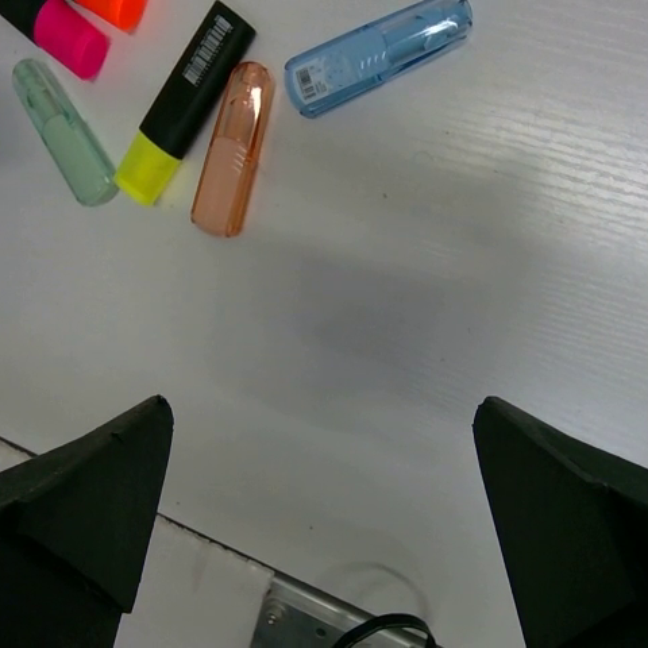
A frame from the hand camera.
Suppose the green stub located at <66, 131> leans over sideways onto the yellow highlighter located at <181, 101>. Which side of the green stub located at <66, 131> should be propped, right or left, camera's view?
right
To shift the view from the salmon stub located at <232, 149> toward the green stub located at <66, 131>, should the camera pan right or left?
left
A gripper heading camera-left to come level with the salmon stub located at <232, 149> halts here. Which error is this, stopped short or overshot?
stopped short
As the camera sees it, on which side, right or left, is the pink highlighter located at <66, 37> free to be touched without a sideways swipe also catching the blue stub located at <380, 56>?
left
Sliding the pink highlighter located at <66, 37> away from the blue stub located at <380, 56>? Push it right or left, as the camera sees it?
left
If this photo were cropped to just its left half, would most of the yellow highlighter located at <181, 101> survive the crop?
yes
